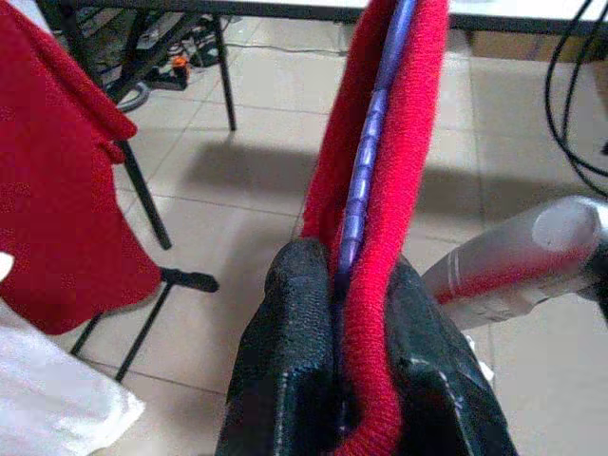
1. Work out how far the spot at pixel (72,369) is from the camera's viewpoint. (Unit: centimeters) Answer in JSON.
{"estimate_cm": 70.0}
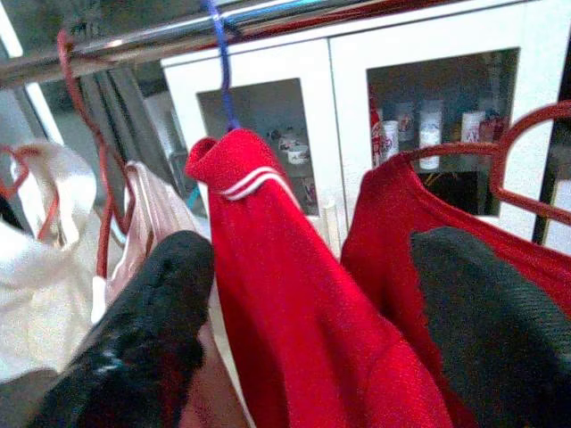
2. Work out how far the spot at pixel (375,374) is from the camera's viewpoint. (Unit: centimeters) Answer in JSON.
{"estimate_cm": 13.9}
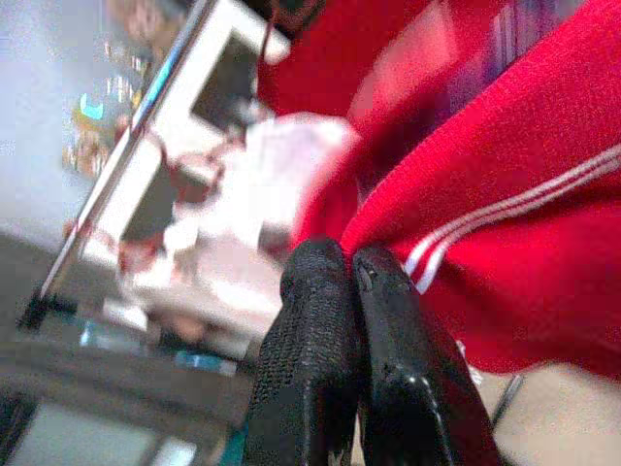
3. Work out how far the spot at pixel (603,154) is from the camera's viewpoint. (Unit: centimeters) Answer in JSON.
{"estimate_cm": 7.4}
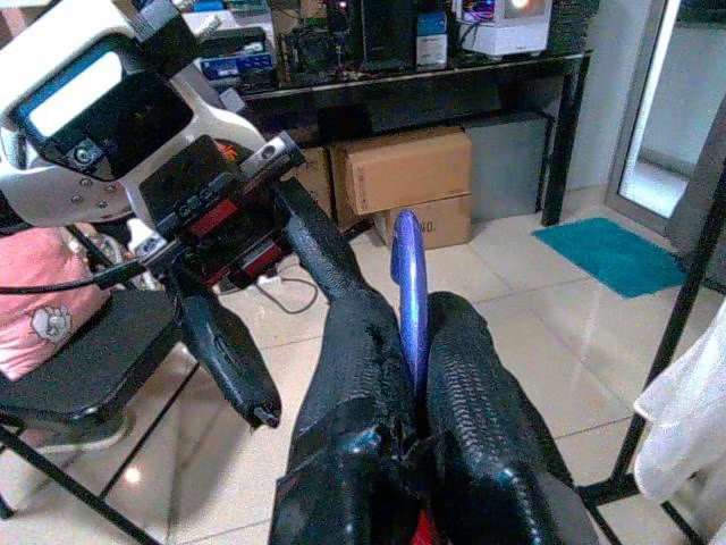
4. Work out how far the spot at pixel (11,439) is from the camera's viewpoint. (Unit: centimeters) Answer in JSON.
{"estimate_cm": 84.5}
